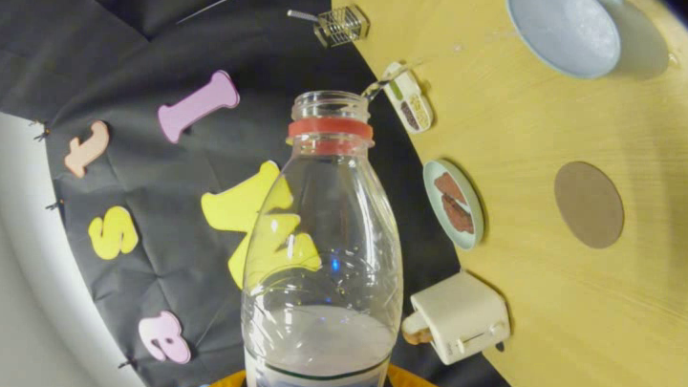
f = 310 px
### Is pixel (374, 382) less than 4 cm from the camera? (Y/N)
N

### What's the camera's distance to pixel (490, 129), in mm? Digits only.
352

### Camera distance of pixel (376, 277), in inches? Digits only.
3.6

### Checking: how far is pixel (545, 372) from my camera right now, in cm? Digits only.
34.0

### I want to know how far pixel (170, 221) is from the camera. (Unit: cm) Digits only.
86.1

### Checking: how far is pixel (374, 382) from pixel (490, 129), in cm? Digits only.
35.7

